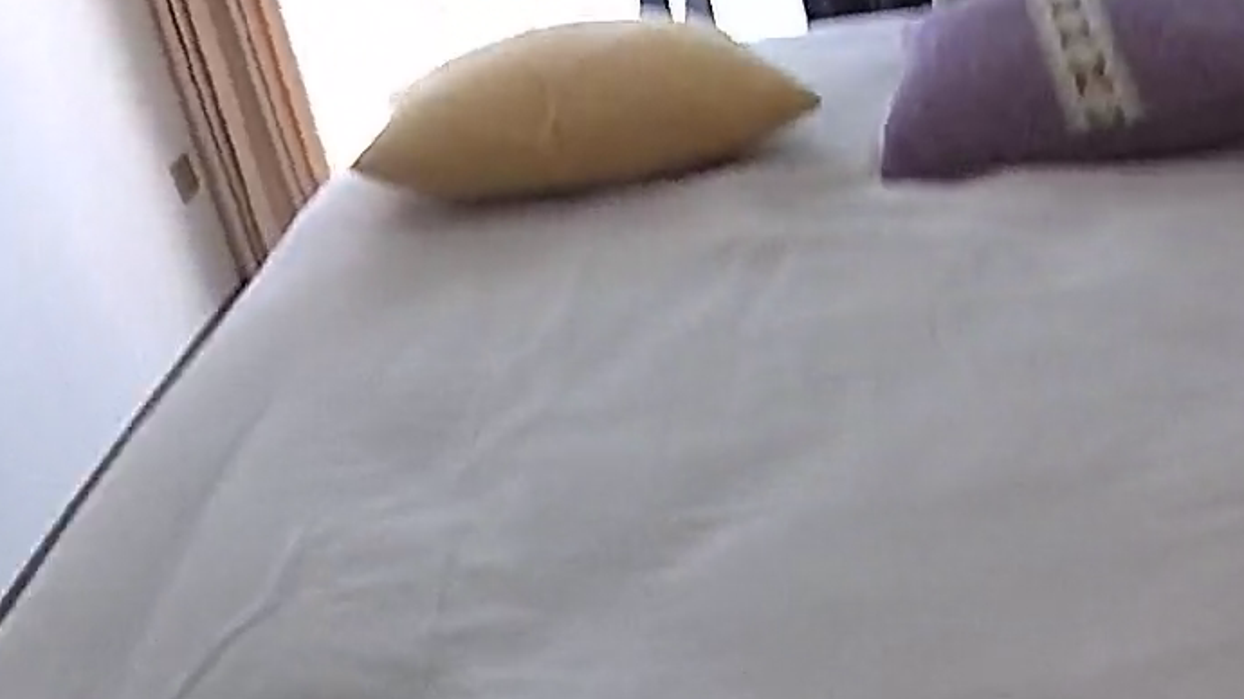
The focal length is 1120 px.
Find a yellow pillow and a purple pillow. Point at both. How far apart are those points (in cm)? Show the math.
Yellow pillow: pixel (572, 107), depth ≈ 99.6 cm
Purple pillow: pixel (1133, 58), depth ≈ 80.3 cm
Gap in the image plane ≈ 47.4 cm
Depth gap = 99.6 − 80.3 = 19.3 cm
Distance = √(gap in the image plane² + depth gap²) = √(47.4² + 19.3²) = 51.2 cm
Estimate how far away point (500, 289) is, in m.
0.888
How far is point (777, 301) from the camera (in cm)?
76.1
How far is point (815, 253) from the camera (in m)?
0.816
